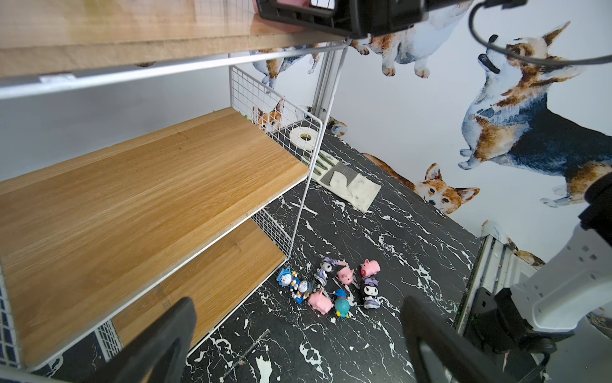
Query: How far left or right of the fingertips is the pink pig seen at x=321, y=304, in centimetres? Tell me briefly.
Result: 4 cm right, roughly.
Query: How far forward must the end effector still travel before its fingertips draw level with the pink pig seen at x=321, y=304, in centimetres? Tell me briefly.
Result: Something like 21 cm.
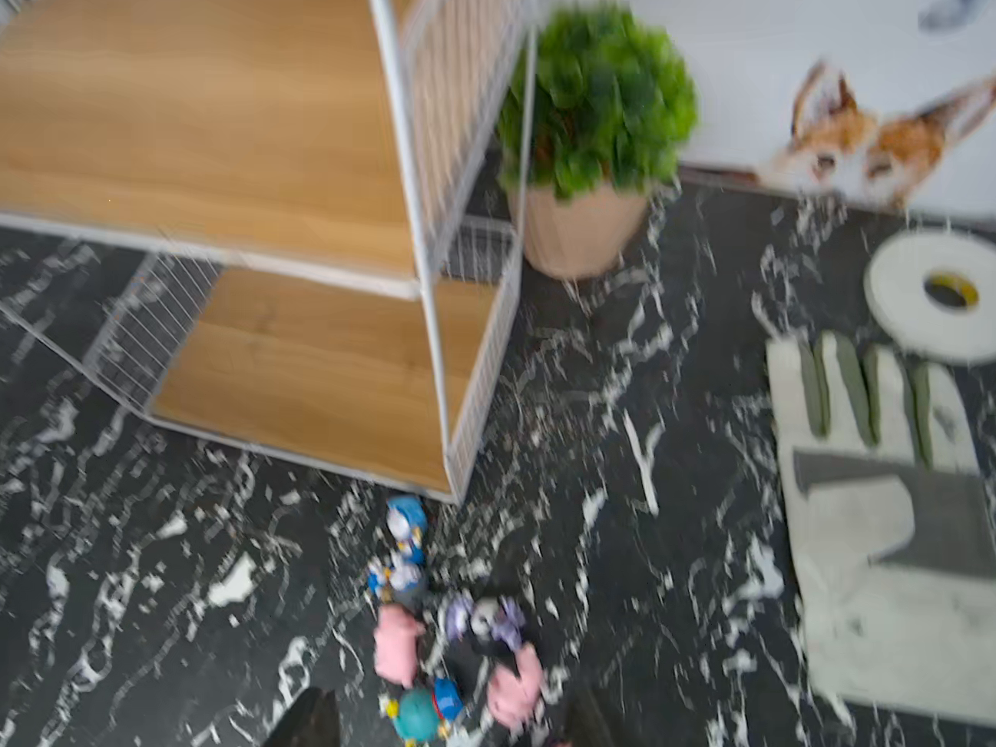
Query: How far left or right of the fingertips is the potted plant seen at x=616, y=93, in centimetres? Tell me briefly.
Result: 10 cm right, roughly.
Query: How far forward must the end effector still travel before its fingertips draw level with the potted plant, in centimetres? Tell me briefly.
Result: Something like 32 cm.
